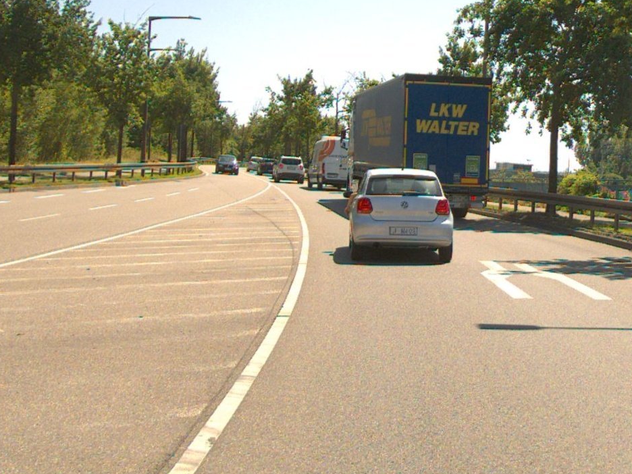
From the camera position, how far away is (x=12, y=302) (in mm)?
12000

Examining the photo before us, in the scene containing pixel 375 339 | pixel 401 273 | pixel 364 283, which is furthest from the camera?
pixel 401 273

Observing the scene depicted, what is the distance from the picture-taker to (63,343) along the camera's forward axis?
960cm

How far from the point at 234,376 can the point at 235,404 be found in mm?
962

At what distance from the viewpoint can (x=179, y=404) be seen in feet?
23.4

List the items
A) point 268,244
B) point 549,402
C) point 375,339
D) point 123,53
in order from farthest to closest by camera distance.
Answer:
point 123,53, point 268,244, point 375,339, point 549,402

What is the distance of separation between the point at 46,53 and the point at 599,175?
22.3 meters

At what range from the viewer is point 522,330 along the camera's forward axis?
33.7ft

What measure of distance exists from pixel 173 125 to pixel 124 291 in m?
55.0

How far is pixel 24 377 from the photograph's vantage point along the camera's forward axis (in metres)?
8.08

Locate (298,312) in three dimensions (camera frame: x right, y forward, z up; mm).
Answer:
(-167, 11387, -743)

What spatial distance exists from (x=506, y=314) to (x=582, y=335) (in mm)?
1476

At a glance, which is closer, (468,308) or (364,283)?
(468,308)

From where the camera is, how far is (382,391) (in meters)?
7.53

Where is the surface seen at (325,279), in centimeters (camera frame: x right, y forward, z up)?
(14, 1476, -54)

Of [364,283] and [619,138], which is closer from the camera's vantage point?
[364,283]

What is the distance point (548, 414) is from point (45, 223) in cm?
2113

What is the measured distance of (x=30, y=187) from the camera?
4408 centimetres

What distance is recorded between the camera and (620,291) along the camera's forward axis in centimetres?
1375

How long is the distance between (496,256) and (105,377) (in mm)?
11719

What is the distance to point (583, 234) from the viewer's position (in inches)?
979

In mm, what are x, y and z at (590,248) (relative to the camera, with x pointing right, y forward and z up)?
(5471, 21383, -240)

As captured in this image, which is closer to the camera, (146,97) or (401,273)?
(401,273)
